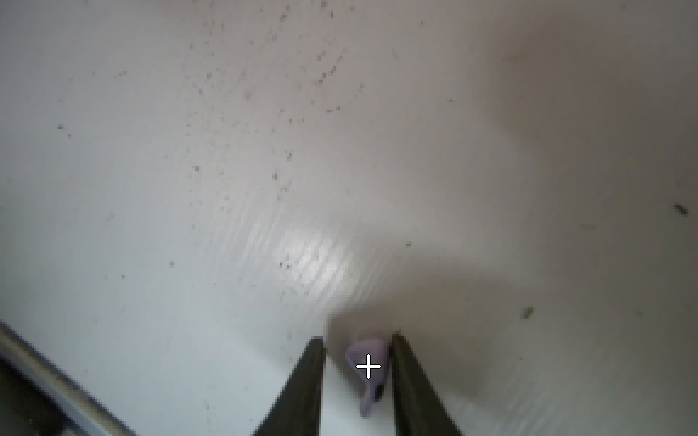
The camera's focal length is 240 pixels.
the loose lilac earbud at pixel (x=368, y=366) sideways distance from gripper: right 0.005 meters
